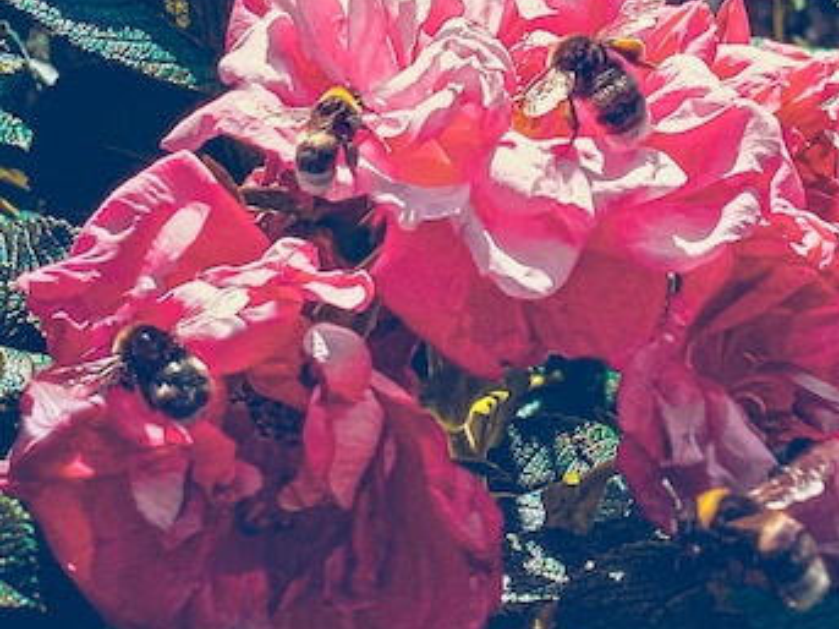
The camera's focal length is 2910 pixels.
The rose bloom @ (485,140) and the pink rose @ (796,397) sit about 6.3 cm from each other.
